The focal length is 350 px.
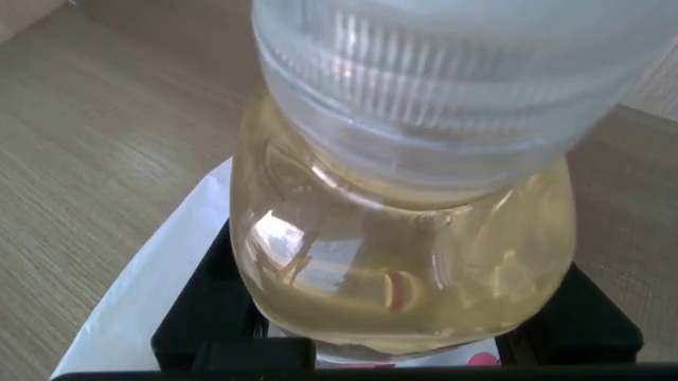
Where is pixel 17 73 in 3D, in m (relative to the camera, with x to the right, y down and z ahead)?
(-0.398, -0.145, 0.422)

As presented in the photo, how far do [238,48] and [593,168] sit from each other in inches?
15.91

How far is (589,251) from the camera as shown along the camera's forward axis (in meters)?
0.260

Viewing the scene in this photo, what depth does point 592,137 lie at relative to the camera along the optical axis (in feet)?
1.032

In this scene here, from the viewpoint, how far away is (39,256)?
28.7cm

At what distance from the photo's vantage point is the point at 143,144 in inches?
13.60

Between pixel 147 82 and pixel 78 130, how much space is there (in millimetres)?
90

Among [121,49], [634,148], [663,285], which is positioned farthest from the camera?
[121,49]

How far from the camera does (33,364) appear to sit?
242mm

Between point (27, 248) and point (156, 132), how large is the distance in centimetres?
14.9

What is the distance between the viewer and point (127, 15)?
48.4 cm

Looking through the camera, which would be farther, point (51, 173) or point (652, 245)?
point (51, 173)

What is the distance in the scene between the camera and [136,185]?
12.55 inches

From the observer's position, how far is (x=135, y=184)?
0.320m

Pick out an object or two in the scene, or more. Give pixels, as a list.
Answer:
- bottle (403, 221)

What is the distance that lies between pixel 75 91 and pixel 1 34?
0.154 m

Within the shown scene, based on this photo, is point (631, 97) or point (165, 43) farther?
point (165, 43)

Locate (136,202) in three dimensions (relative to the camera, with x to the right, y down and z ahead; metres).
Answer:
(-0.182, 0.012, 0.309)
